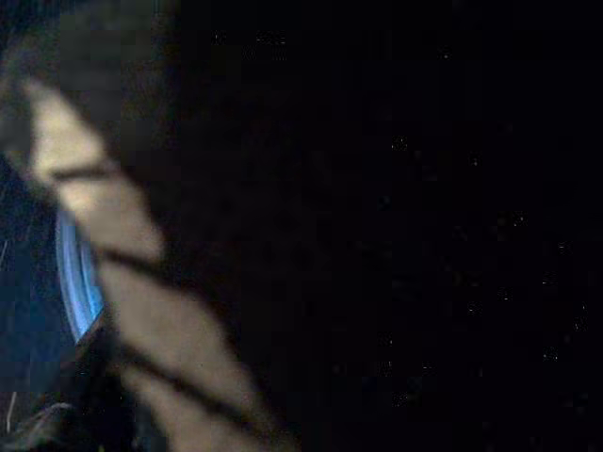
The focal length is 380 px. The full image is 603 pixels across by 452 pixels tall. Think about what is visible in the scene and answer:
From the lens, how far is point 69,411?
0.060m

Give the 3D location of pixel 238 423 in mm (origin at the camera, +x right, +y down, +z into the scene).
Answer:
(-10, 33, 63)

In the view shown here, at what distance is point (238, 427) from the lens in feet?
0.205

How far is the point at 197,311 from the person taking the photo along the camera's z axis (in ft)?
0.225

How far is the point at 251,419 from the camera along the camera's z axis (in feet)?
0.206

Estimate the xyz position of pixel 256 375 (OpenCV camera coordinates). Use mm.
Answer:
(-8, 26, 64)

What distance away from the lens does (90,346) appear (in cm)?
6.9

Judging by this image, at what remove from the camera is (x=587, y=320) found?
0.059m

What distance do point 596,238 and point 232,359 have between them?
6.2cm

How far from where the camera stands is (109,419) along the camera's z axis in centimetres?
6.3

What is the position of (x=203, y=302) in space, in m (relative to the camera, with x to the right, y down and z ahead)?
(-0.018, 0.015, 0.069)

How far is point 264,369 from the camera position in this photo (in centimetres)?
6.4

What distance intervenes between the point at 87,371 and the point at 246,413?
0.096ft

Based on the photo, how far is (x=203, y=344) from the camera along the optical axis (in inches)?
2.63
